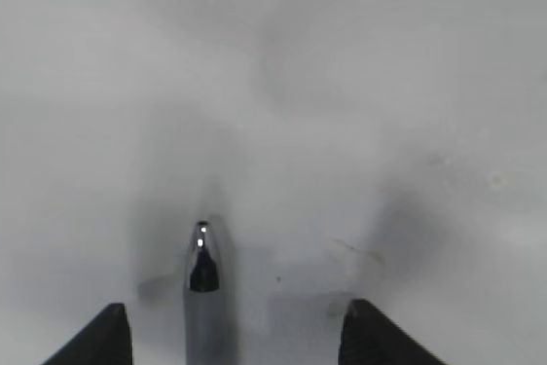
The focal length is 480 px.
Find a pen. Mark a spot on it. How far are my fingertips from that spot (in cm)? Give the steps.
Where the fingertips would meet: at (232, 315), depth ≈ 12.1 cm
Pen: at (208, 335), depth ≈ 12.5 cm
Forward = object depth − fingertip depth = 12.5 − 12.1 = 0.4 cm
Right of the fingertips ≈ -0.6 cm
Down from the fingertips ≈ 0.6 cm
Straight-line distance = √(forward² + right² + down²) = √(0.4² + (-0.6)² + 0.6²) = 0.9 cm
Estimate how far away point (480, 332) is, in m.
0.126
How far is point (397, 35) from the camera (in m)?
0.100
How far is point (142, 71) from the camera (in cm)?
10.8
